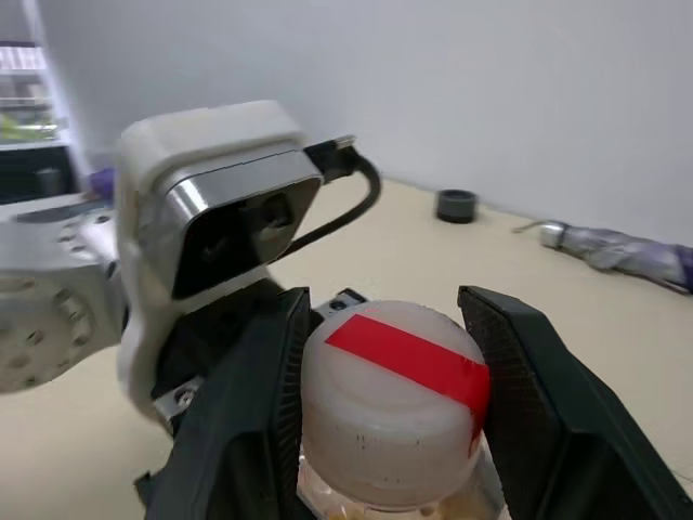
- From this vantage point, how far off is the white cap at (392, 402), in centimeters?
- 7.5 cm, roughly.
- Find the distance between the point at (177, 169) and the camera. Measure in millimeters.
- Depth: 98 mm.
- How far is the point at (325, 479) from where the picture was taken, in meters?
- About 0.084 m.
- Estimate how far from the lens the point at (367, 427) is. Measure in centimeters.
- It's 7.4 cm away.
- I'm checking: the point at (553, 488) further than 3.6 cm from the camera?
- Yes
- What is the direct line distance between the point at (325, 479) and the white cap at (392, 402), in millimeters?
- It's about 24 mm.
